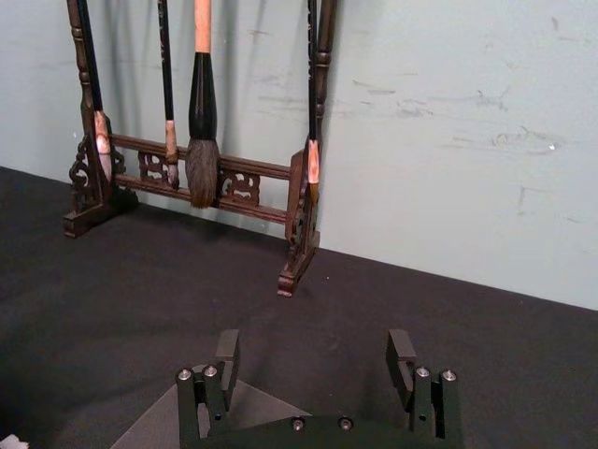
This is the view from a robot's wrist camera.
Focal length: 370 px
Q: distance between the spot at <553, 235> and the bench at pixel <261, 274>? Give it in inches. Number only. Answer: Can't see any bench
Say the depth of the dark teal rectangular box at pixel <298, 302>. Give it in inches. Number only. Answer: Not in the image
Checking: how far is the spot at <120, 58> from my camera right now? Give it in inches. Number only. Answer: 16.6
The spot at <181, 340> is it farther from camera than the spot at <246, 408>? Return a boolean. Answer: True
